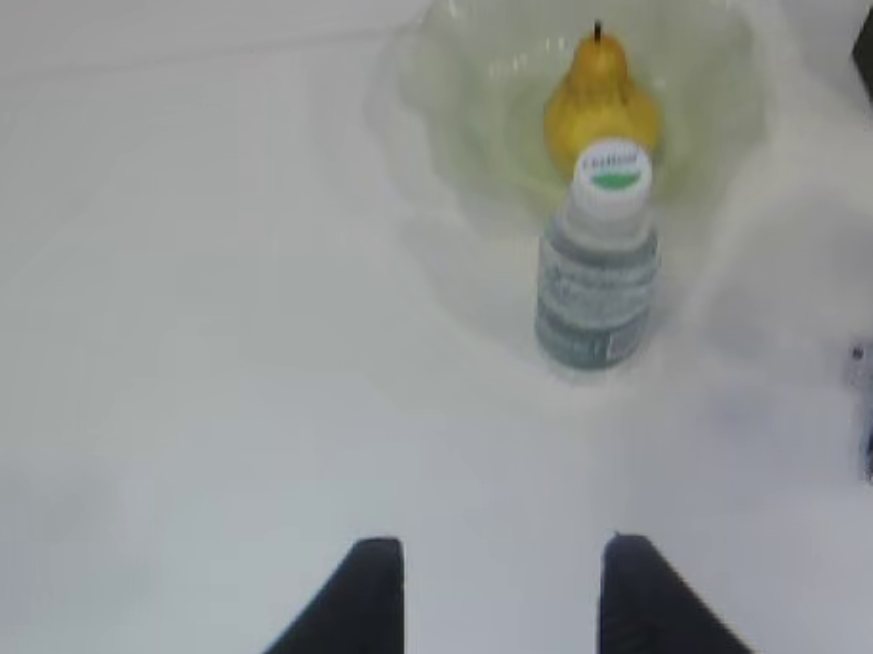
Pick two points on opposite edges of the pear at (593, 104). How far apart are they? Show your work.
Actual size ≈ 6.0 cm
Edge pixels: (544, 133), (633, 82)
Apparent size = √((633 − 544)² + (133 − 82)²) = 103 px
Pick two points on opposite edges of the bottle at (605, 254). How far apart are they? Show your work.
Actual size ≈ 5.6 cm
Edge pixels: (539, 251), (659, 257)
Apparent size = √((659 − 539)² + (257 − 251)²) = 120 px
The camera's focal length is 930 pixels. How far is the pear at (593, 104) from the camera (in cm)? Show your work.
Depth = focal length × actual size ÷ apparent size = 930 × 6.0 ÷ 103 = 54.2 cm
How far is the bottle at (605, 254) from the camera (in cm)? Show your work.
Depth = focal length × actual size ÷ apparent size = 930 × 5.6 ÷ 120 = 43.4 cm
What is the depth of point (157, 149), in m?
0.622
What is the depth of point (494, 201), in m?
0.591
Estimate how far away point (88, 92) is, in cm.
64.6
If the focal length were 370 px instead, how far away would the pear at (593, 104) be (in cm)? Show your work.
Depth = focal length × actual size ÷ apparent size = 370 × 6.0 ÷ 103 = 21.6 cm
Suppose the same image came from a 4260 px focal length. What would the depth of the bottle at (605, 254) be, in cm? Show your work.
Depth = focal length × actual size ÷ apparent size = 4260 × 5.6 ÷ 120 = 198.8 cm
